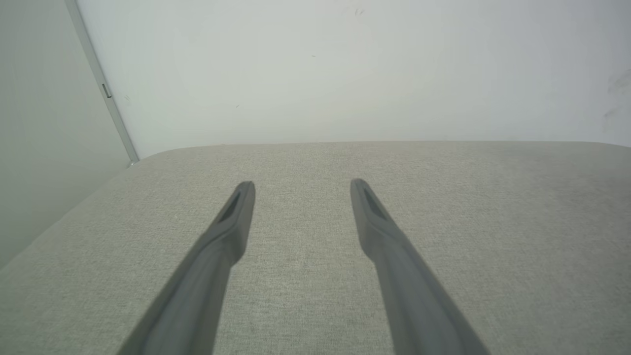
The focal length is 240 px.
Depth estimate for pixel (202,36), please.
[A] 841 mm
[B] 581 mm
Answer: [B] 581 mm
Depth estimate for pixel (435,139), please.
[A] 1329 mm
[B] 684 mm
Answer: [B] 684 mm
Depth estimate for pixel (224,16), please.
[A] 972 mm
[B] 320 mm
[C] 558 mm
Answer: [C] 558 mm
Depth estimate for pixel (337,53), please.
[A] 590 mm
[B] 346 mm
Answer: [A] 590 mm
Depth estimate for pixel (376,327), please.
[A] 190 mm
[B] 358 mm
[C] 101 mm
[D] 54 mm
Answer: [A] 190 mm
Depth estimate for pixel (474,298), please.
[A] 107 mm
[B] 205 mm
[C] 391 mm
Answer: [B] 205 mm
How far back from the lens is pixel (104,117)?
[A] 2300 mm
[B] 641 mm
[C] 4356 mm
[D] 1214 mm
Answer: [B] 641 mm
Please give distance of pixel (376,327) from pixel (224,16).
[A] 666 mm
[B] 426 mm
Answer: [A] 666 mm
